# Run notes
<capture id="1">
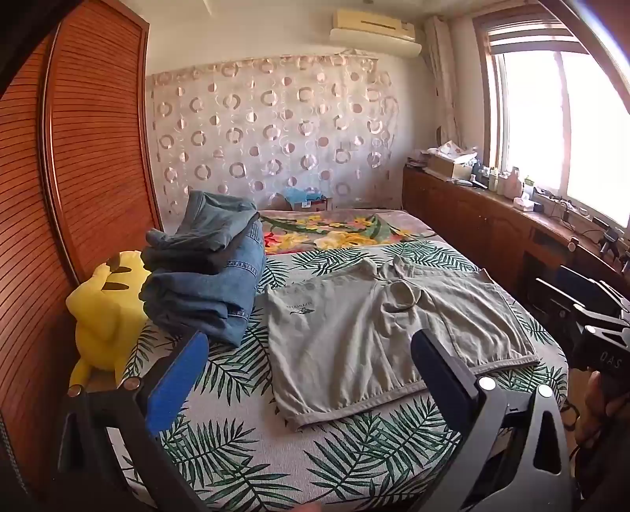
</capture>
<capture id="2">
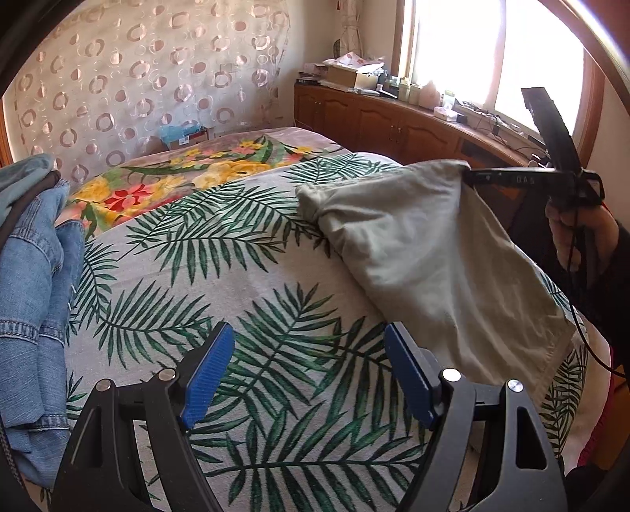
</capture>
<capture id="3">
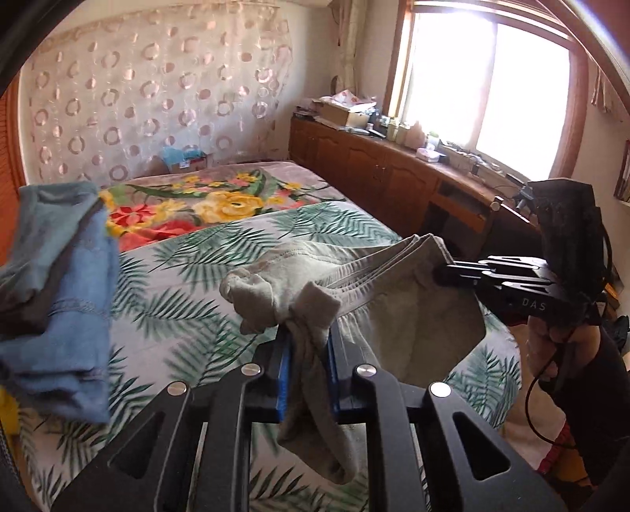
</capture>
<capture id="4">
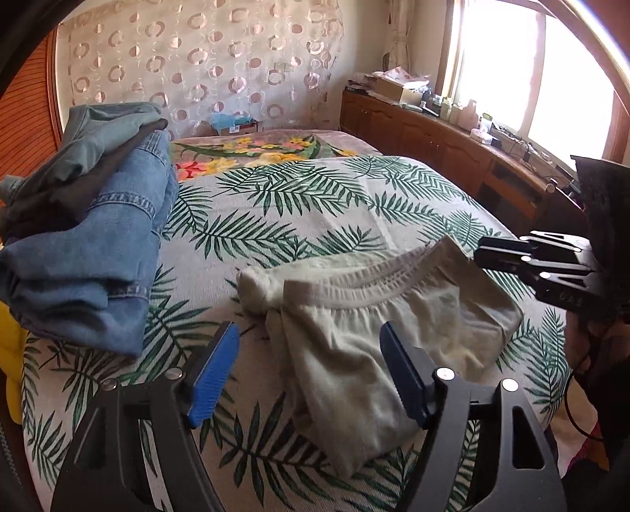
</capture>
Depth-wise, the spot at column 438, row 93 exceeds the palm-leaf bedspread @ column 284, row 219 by 1.075 meters.
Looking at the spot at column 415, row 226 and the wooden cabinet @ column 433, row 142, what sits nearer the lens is the spot at column 415, row 226.
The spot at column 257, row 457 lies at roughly 0.107 meters from the camera.
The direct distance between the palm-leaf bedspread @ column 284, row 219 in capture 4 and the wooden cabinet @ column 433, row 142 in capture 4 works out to 1.440 meters.
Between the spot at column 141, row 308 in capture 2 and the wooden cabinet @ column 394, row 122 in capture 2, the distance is 1.481 meters.
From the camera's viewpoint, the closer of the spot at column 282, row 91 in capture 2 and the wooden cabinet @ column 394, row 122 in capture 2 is the wooden cabinet @ column 394, row 122 in capture 2.
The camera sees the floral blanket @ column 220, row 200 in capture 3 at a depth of 1.003 meters.
